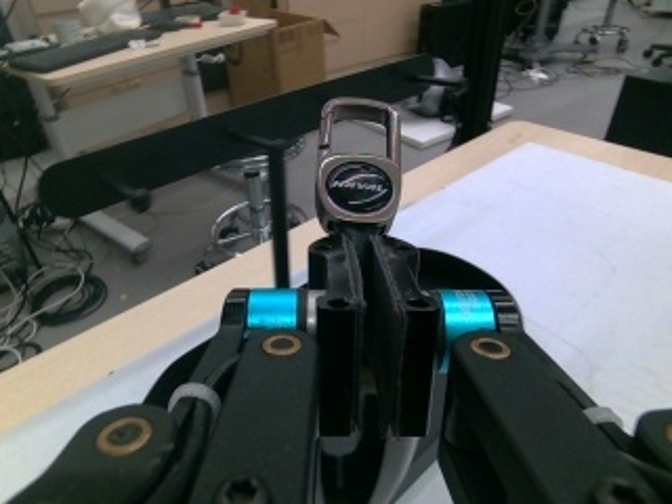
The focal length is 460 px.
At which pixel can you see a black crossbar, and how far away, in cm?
(217, 141), 22.1 cm

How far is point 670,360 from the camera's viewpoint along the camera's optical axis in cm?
33.7

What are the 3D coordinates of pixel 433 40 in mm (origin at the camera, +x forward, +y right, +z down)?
(2982, 631, -1373)

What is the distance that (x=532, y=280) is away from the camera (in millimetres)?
412

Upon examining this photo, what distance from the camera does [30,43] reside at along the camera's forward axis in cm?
128.1

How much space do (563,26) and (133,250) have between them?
3.672m

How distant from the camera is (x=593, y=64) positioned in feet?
10.607

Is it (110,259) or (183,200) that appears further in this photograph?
(183,200)

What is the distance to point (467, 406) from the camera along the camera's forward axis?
0.210 ft

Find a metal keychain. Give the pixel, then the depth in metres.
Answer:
(358, 179), 0.130 metres

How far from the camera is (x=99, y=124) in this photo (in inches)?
63.34

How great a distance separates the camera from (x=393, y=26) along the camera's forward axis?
308.6 centimetres

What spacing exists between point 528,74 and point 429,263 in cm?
318.9

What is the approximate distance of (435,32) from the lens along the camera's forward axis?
2.949m

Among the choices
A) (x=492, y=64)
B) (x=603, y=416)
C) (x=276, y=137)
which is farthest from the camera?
(x=492, y=64)

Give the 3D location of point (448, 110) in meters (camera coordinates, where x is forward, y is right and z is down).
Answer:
(2.376, 0.576, -0.732)

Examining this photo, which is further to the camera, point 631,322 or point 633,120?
point 633,120

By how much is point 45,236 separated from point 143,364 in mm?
1626

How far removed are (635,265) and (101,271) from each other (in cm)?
153.7
